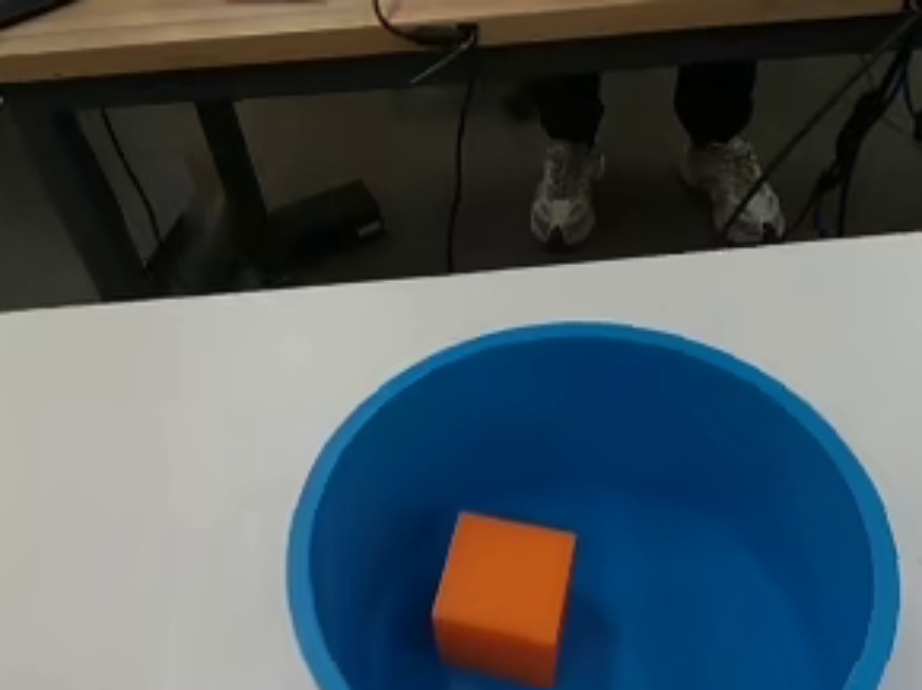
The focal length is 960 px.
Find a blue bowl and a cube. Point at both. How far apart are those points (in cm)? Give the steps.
Blue bowl: pixel (736, 605), depth ~ 34.7 cm
Cube: pixel (500, 596), depth ~ 32.8 cm
Gap in the image plane ~ 8.5 cm
Depth gap = 34.7 - 32.8 = 1.9 cm
Total distance = sqrt(gap in the image plane**2 + depth gap**2) = sqrt(8.5**2 + 1.9**2) = 8.7 cm
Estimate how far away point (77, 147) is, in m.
1.104
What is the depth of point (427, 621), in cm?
36.5
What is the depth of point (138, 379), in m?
0.475
